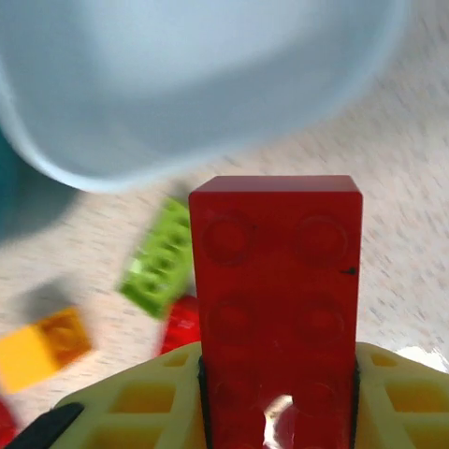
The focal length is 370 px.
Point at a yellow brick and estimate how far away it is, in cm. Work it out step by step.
Pixel: (23, 362)
Edge pixels: (9, 334), (33, 383)
Span in the image = √((33 - 9)² + (383 - 334)²) = 55 px
Real span ≈ 3.1 cm
Distance from the camera = focal length × real span / span in the image = 370 × 3.1 / 55 = 20.9 cm
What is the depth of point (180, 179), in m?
0.203
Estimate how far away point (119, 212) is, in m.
0.213
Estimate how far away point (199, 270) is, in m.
0.069
